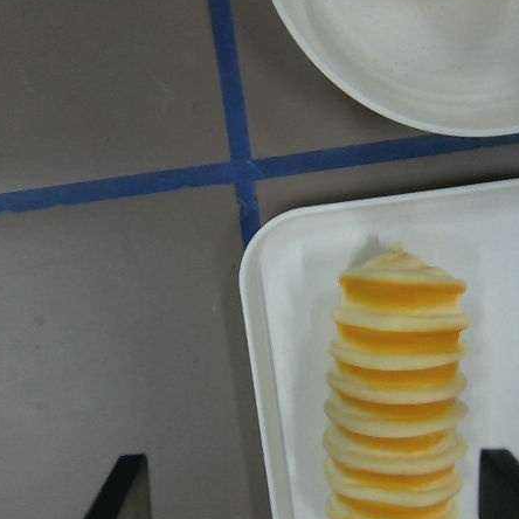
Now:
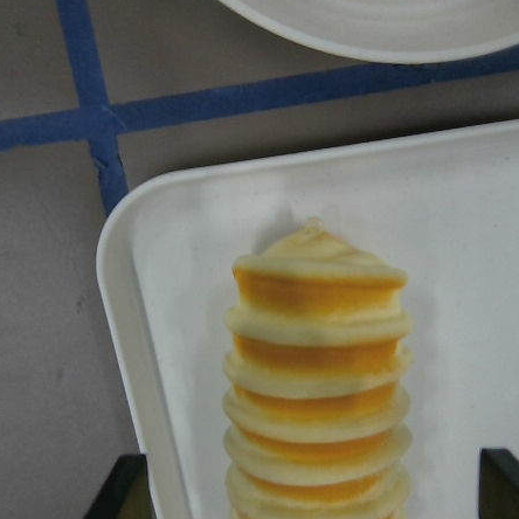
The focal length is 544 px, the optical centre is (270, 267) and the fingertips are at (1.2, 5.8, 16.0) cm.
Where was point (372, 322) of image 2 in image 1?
[444, 315]
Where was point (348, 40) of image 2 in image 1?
[427, 119]
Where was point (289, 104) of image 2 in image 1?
[379, 161]
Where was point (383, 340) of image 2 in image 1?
[452, 329]
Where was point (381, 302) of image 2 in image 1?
[450, 302]
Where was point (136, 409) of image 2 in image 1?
[260, 385]
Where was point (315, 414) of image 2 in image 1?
[403, 382]
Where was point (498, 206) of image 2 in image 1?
out of view
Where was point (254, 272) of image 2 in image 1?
[359, 279]
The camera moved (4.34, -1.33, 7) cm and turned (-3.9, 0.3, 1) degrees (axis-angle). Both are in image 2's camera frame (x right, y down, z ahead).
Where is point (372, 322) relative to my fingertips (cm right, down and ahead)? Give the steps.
Match in image 1: (444, 315)
Lens distortion: small
Corrected for the turn = (444, 315) rotated by (3.9, -0.3, -1) degrees = (441, 275)
Parallax in x = 441 - 372 = 69 px
Pixels from centre = 441 - 270 = 171 px
Depth = (focal length × move right - pixels from centre × move ahead) / parallax = (544 × 4.34 - 171 × 7) / 69 = (2360.96 - 1197) / 69 = 1163.96 / 69 = 16.9 cm
Right of the camera = (x - centre x) × depth / focal length = (372 - 270) × 16.9 / 544 = 3.2 cm
Down from the camera = (y - centre y) × depth / focal length = (322 - 267) × 16.9 / 544 = 1.7 cm
From the fingertips = (right, down, depth) - fingertips = (3.2, 1.7, 16.9) - (1.2, 5.8, 16.0) = (2.0, -4.1, 0.9) cm
Between the fingers? no
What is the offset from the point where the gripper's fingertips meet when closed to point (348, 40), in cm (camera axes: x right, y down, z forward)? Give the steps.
Match in image 1: (427, 119)
Lens distortion: small
Corrected for the turn = (427, 119) rotated by (3.9, -0.3, -1) degrees = (424, 76)
Parallax in x = 424 - 348 = 76 px
Pixels from centre = 424 - 270 = 154 px
Depth = (focal length × move right - pixels from centre × move ahead) / parallax = (544 × 4.34 - 154 × 7) / 76 = (2360.96 - 1078) / 76 = 1282.96 / 76 = 16.9 cm
Right of the camera = (x - centre x) × depth / focal length = (348 - 270) × 16.9 / 544 = 2.4 cm
Down from the camera = (y - centre y) × depth / focal length = (40 - 267) × 16.9 / 544 = -7.1 cm
From the fingertips = (right, down, depth) - fingertips = (2.4, -7.1, 16.9) - (1.2, 5.8, 16.0) = (1.2, -12.9, 0.9) cm
Between the fingers? no
